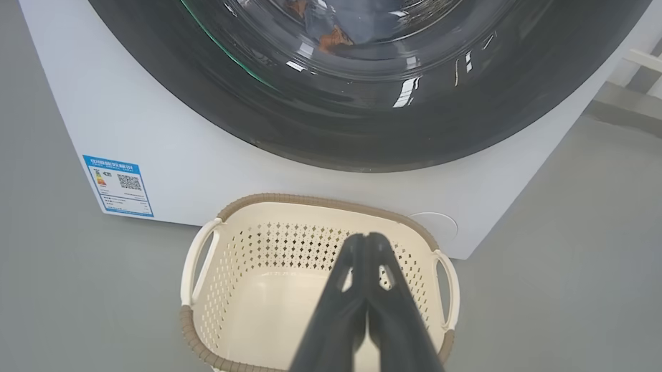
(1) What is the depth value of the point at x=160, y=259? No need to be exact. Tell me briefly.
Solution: The z-distance from the camera to the point at x=160, y=259 is 53cm.
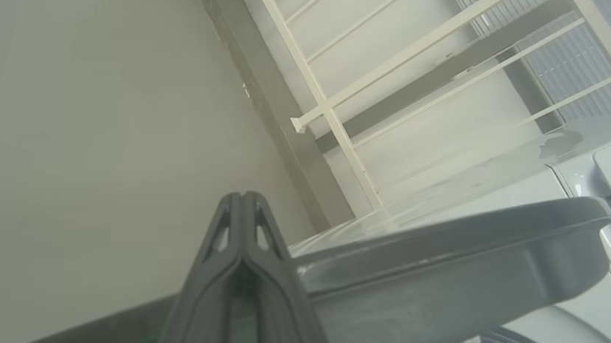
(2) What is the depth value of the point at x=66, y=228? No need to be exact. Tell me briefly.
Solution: The z-distance from the camera to the point at x=66, y=228 is 61cm.
